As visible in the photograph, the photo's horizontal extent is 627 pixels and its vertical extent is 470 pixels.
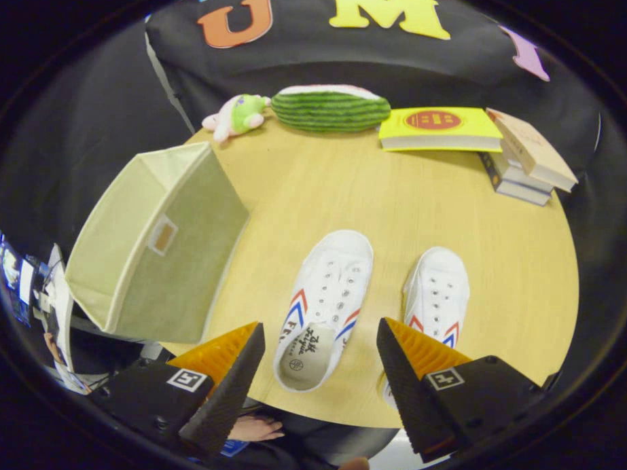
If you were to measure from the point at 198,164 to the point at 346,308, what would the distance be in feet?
0.856

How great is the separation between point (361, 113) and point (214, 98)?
693mm

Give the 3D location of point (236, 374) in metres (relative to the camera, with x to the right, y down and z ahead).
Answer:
(-0.038, 0.078, 0.080)

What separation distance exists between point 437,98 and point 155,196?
83.1 centimetres

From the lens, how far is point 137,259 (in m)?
0.162

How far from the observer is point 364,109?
40.2 centimetres

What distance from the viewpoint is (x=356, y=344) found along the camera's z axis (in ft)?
0.782

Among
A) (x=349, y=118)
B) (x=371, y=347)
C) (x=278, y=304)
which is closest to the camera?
(x=371, y=347)

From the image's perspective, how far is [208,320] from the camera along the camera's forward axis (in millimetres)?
279

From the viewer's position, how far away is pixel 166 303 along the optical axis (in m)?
0.202

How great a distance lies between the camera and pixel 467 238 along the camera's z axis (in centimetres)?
29.6

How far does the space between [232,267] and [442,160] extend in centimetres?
49.7

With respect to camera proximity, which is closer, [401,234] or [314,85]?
[401,234]

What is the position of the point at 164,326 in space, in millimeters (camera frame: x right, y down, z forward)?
(-181, 125, 194)

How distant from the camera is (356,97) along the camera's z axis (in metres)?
0.382

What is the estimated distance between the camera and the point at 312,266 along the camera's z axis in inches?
10.43

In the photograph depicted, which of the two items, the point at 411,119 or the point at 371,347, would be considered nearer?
the point at 371,347
